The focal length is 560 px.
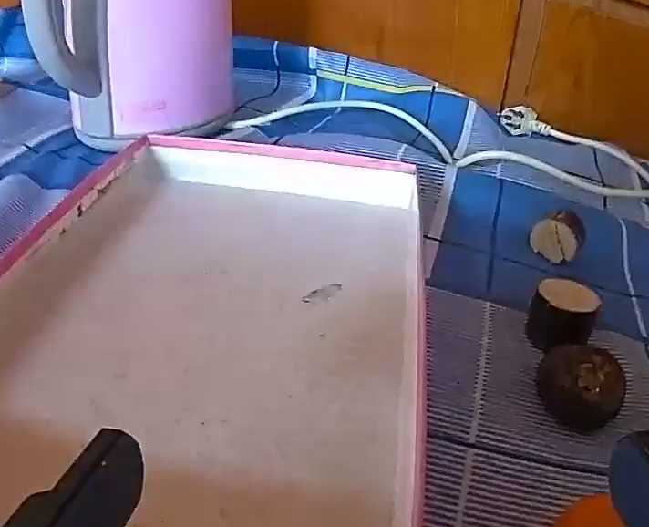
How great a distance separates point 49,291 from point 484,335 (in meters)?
0.215

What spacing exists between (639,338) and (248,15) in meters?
0.503

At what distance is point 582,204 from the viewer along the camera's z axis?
38.9cm

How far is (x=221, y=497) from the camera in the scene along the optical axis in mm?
173

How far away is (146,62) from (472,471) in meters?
0.348

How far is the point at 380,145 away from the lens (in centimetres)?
41.5

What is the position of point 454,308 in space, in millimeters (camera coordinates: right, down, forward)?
(66, 23, 282)

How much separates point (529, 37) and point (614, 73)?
9.6 centimetres

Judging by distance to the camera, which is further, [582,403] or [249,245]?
[249,245]

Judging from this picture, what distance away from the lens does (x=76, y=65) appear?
35.1 centimetres

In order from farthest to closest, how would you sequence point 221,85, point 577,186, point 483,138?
point 483,138 > point 221,85 > point 577,186

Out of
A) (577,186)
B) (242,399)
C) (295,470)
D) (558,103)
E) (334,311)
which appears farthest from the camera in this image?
(558,103)

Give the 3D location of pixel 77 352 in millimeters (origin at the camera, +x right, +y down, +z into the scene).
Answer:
(-108, 38, 224)

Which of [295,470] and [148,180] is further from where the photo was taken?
[148,180]

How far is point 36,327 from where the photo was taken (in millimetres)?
233

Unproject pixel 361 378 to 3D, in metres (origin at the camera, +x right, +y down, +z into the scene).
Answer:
(0.015, 0.048, 0.227)

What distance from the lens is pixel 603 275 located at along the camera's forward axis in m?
0.326

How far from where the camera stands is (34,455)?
0.177 m

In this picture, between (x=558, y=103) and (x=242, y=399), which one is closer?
(x=242, y=399)

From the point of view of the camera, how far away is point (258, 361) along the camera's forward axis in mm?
232

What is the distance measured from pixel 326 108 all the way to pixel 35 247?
12.67 inches

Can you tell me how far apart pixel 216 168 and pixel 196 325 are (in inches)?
5.79

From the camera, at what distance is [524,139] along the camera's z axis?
1.629 ft
